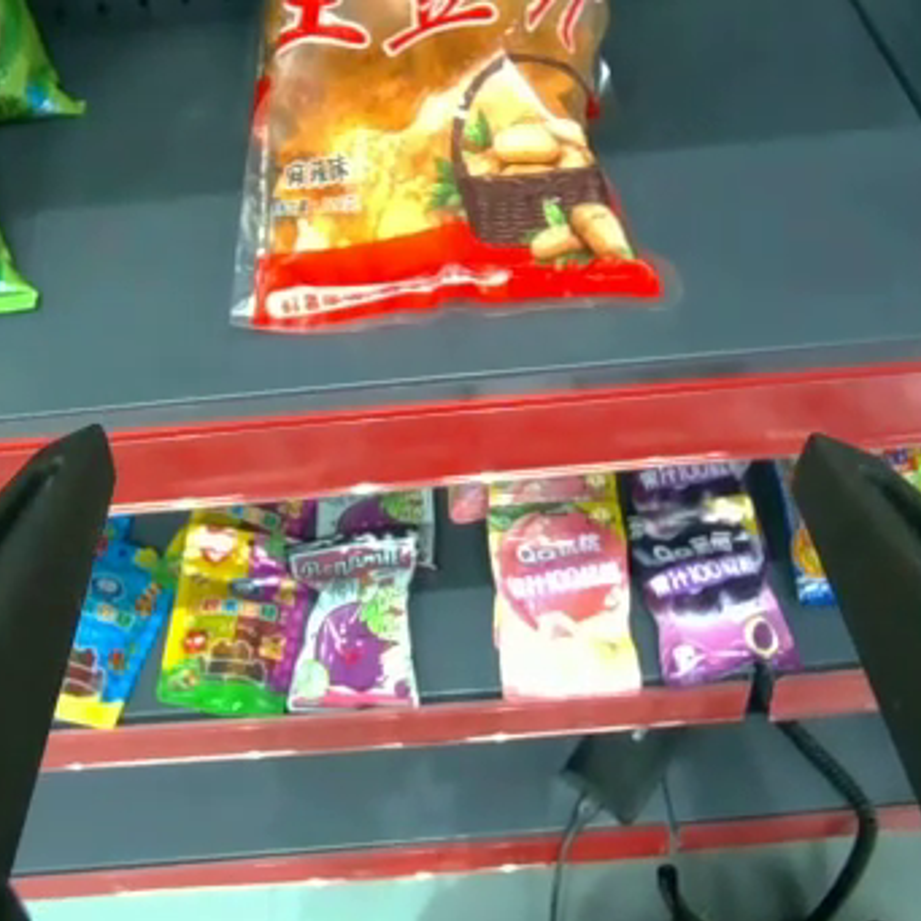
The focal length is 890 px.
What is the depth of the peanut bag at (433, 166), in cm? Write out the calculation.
True size ~ 14.8 cm
Edge pixels: (249, 166), (598, 166)
Size in the image = 598 - 249 = 349 px
Depth = focal length * true size / size in the image = 890 * 14.8 / 349 = 37.7 cm
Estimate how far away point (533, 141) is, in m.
0.350
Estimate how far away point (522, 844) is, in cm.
103.9
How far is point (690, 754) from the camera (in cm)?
108.1
